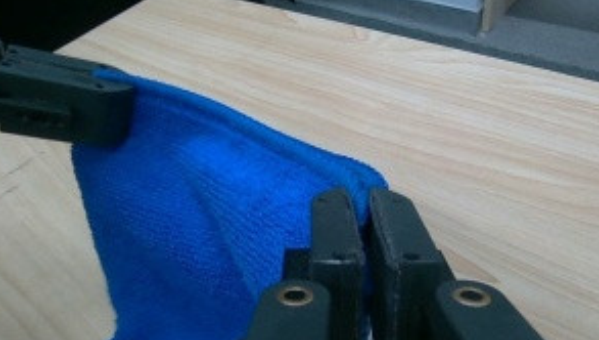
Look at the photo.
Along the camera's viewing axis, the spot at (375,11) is 1.612 meters out.
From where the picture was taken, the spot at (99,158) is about 0.171 meters away.
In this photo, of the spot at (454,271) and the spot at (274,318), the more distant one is the spot at (454,271).
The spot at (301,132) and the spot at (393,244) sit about 0.249 meters from each other.
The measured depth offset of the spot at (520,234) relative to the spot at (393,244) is 0.153 meters.
